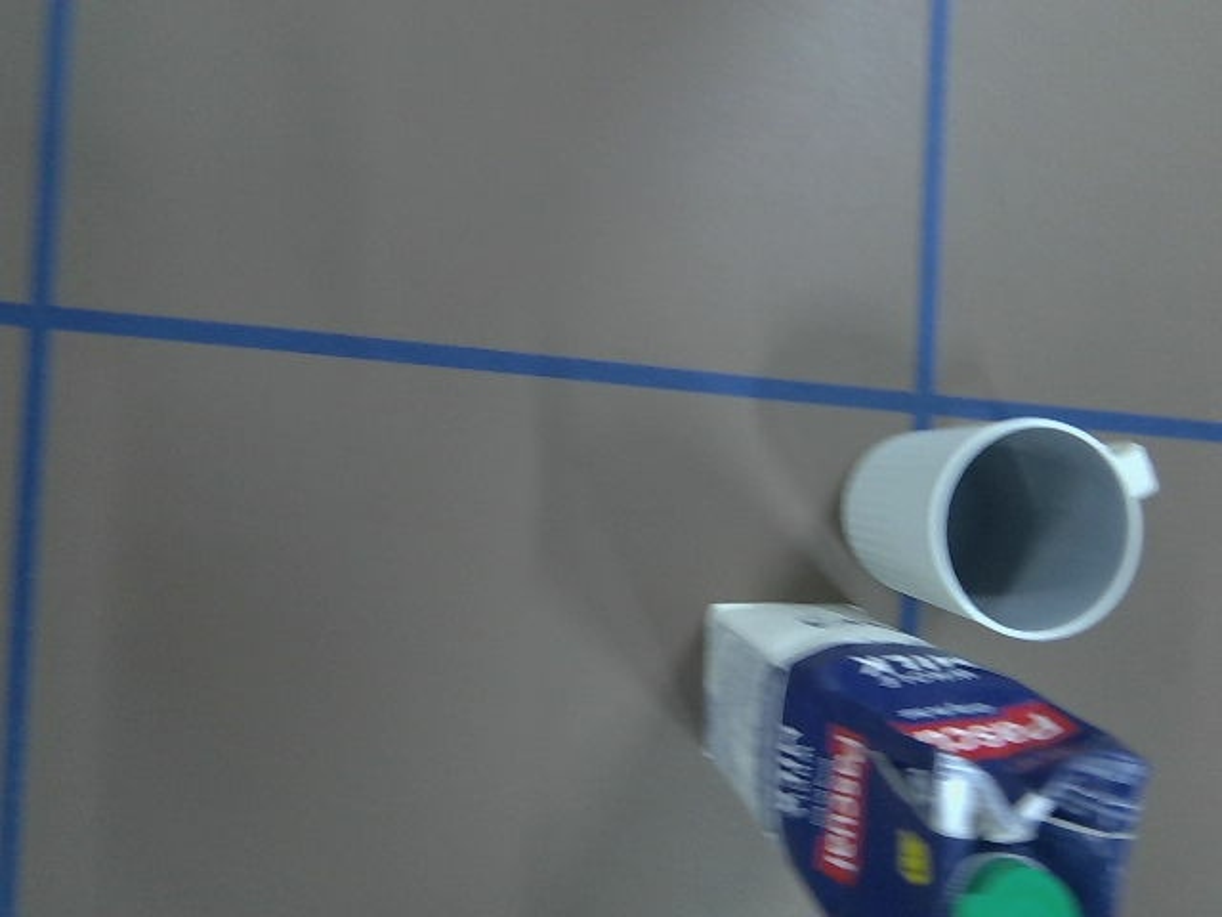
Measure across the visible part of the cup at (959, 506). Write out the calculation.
Actual size: about 12.3 cm
Edge pixels: (851, 474), (1138, 559)
Apparent size = sqrt((1138 - 851)^2 + (559 - 474)^2) = 299 px
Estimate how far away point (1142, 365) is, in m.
0.446
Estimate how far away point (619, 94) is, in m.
0.411
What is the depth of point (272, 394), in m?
0.392
